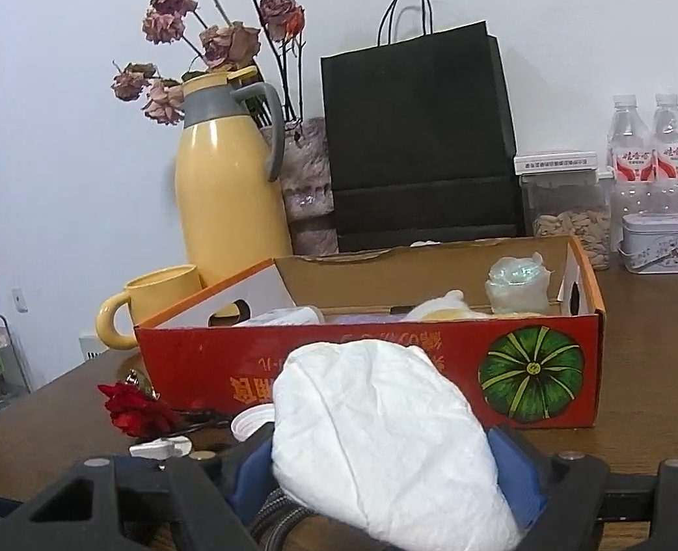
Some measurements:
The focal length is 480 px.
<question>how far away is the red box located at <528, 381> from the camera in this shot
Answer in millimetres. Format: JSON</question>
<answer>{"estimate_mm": 246}</answer>
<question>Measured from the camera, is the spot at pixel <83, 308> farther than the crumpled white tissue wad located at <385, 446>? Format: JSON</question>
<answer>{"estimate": true}</answer>
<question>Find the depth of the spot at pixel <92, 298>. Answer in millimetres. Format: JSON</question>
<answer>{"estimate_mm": 1228}</answer>
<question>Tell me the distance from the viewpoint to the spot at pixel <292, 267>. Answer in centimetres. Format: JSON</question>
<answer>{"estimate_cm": 55}</answer>
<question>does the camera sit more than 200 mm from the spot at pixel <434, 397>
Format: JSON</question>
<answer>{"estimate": false}</answer>
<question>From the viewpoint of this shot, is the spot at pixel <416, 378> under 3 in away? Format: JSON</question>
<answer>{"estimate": false}</answer>
